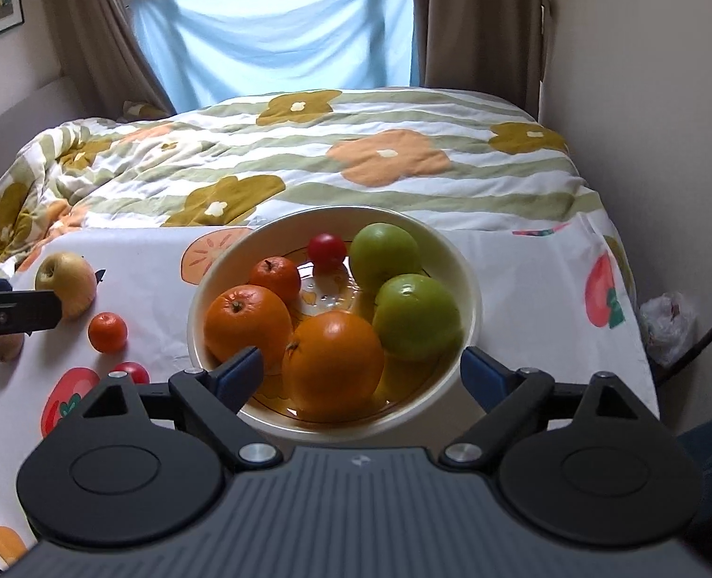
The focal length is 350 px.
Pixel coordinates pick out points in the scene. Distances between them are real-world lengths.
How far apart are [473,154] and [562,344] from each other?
673 mm

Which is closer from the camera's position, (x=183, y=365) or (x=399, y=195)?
(x=183, y=365)

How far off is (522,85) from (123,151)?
60.11 inches

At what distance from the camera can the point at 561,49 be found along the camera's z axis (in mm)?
833

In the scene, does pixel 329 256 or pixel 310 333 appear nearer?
pixel 310 333

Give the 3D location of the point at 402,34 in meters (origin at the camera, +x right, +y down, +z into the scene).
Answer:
(0.197, -1.074, 1.187)

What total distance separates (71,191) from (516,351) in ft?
4.201

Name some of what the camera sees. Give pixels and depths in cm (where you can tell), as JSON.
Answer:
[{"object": "white bag", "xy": [667, 319]}, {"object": "small tangerine", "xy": [275, 276], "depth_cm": 25.0}, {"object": "cream bowl", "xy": [467, 280], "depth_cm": 23.2}, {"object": "red cherry tomato", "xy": [326, 251], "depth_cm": 27.7}]

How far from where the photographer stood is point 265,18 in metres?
1.138

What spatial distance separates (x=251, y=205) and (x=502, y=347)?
1.995 ft

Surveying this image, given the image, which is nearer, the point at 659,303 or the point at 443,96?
the point at 659,303

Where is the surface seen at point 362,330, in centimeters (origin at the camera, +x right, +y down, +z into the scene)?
(0.3, 2.1, 18.1)

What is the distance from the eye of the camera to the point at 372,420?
178 mm

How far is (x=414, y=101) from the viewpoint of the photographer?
3.229ft

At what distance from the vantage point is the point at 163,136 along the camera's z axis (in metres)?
0.998

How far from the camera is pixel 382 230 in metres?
0.245

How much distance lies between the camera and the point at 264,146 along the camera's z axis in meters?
0.884

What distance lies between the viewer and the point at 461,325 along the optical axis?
0.697 feet
